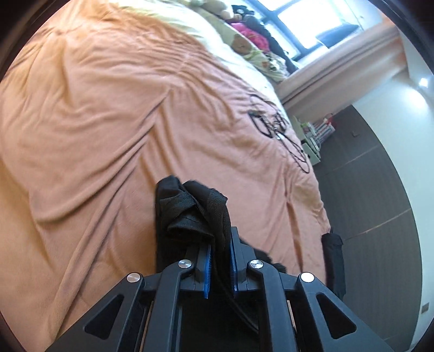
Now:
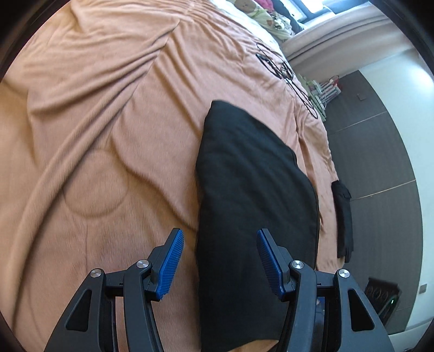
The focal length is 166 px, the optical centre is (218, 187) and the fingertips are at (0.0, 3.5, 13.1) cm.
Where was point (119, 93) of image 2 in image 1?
[111, 201]
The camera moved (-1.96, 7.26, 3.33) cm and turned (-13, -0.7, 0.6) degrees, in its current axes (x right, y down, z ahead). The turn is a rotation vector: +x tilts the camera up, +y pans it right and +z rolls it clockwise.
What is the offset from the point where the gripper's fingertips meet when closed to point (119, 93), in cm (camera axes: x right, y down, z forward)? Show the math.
Match in image 1: (111, 201)
Lens distortion: too large to triangulate
Depth ~ 12.0 cm
Right of the camera ~ -9.5 cm
Down from the camera ~ -9.0 cm
From the fingertips = (right, down, depth) - fingertips = (-9.5, -9.0, 12.0) - (0.0, 3.5, 13.1) = (-9.5, -12.5, -1.1) cm
Between the fingers? no
